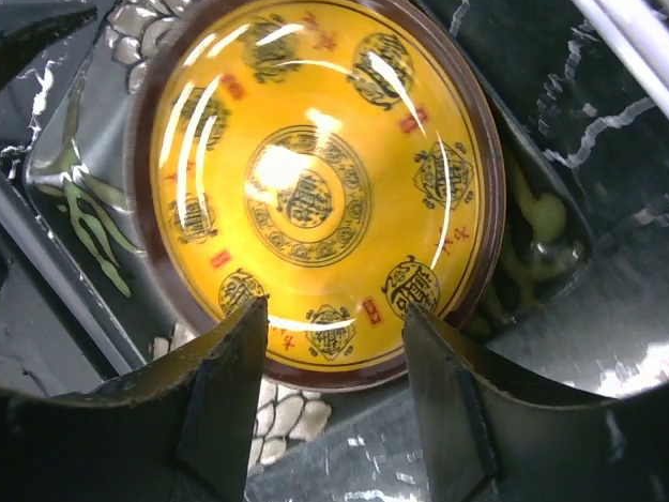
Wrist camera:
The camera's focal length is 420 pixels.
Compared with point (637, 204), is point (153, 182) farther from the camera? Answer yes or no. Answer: Yes.
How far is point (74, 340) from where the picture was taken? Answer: 276 mm.
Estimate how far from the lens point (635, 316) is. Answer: 139 mm.
